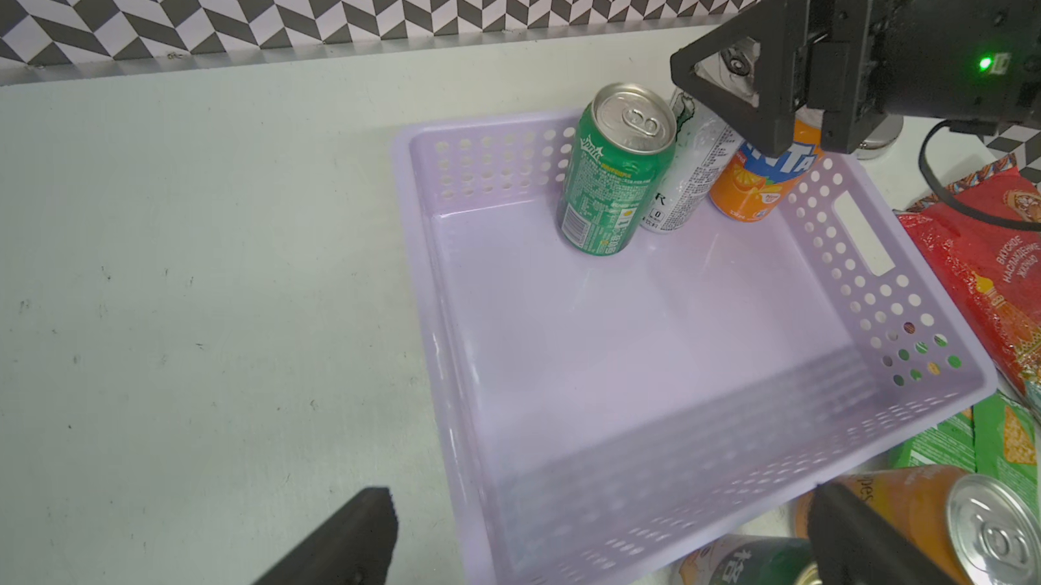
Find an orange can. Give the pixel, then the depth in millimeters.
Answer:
763,176, 348 mm
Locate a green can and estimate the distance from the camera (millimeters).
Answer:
616,170, 268 mm
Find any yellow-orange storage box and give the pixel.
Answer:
Not in view.
